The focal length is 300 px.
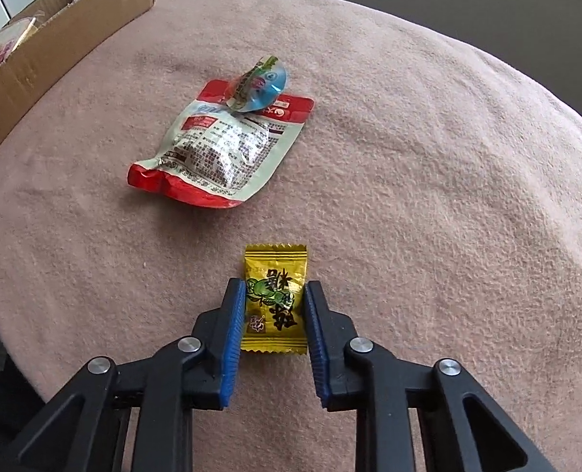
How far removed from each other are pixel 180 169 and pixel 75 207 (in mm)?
73

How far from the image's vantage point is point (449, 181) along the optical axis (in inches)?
6.06

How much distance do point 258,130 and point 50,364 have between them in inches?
6.86

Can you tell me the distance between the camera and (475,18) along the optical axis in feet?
1.346

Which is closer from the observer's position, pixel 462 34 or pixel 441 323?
pixel 441 323

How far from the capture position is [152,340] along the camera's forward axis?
4.64 inches

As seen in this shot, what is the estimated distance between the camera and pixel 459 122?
0.170 metres

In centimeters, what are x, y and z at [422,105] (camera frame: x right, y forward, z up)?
(9.1, 17.4, 8.7)

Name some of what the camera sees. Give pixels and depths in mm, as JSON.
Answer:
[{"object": "small blue-lidded jelly cup", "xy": [262, 89], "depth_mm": 150}, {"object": "red-and-white pouch", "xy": [220, 149], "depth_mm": 143}, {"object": "yellow candy", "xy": [276, 299], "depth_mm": 114}]

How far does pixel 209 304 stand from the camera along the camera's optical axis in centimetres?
12.6

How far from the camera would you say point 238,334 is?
93 millimetres

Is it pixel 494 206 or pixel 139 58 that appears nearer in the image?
pixel 494 206

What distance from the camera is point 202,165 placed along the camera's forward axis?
0.456 ft

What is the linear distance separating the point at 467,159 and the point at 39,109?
1.114 feet

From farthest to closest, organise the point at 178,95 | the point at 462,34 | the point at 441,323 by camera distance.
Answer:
the point at 462,34
the point at 178,95
the point at 441,323

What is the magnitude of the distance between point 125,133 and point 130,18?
181 mm

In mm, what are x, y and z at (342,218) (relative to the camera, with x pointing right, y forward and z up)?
(25, 144, 8)

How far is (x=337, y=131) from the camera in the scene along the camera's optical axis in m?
0.165
